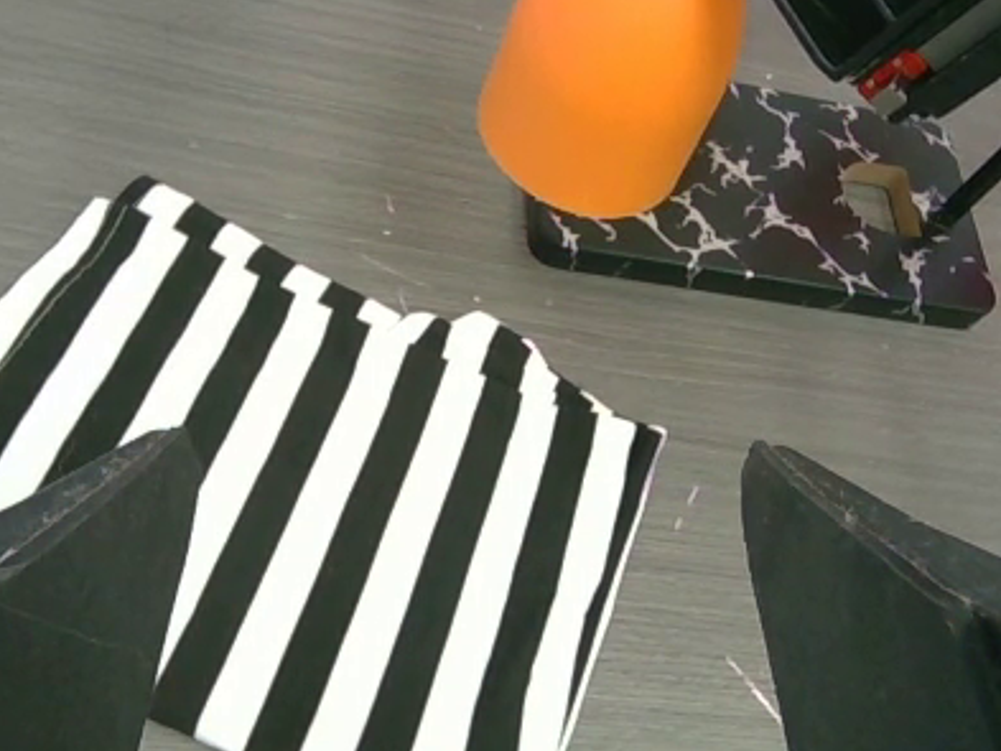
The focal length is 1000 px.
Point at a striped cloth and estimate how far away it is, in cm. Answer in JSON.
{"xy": [421, 505], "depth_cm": 41.8}
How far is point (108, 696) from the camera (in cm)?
11.5
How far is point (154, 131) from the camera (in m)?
0.49
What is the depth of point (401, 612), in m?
0.39
